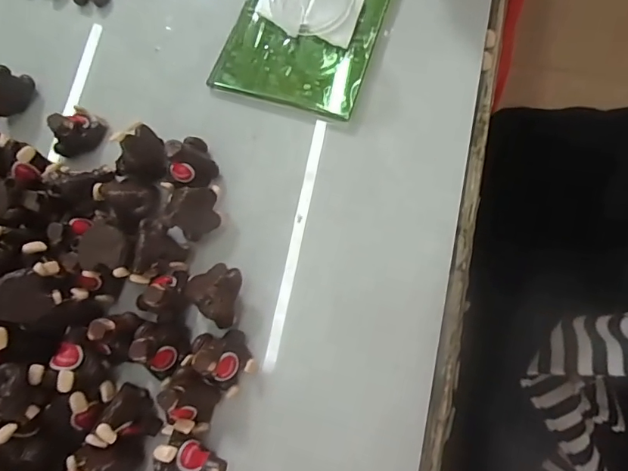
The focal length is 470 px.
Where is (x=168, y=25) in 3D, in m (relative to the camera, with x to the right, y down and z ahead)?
(-0.071, -0.102, 0.228)

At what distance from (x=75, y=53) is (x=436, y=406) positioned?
0.234 meters

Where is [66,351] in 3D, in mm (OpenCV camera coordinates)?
(-94, 44, 178)

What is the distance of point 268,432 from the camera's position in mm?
183

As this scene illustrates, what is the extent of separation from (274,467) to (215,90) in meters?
0.164

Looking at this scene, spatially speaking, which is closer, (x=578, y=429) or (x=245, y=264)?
(x=245, y=264)

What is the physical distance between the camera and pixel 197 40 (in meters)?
0.223

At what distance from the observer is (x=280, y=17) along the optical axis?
213mm

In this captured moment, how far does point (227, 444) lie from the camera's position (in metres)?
0.179

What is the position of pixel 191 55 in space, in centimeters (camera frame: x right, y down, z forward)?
(-5.8, -8.5, 22.2)

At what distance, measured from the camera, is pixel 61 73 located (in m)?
0.230

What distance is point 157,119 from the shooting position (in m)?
0.218

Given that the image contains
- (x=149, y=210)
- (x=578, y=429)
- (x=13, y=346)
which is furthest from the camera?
(x=578, y=429)

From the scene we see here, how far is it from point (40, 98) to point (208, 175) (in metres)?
0.100

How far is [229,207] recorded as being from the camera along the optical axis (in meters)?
0.204

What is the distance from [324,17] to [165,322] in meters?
0.148

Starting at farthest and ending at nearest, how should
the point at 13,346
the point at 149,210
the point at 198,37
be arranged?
the point at 198,37, the point at 149,210, the point at 13,346

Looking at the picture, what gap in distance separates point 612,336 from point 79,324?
0.261 m

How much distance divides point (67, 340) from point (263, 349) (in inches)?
2.94

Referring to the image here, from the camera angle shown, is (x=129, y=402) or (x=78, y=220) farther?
(x=78, y=220)

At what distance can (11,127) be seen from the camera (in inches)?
8.88

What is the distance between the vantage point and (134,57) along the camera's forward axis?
22.7 cm

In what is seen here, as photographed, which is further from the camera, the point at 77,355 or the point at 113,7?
the point at 113,7
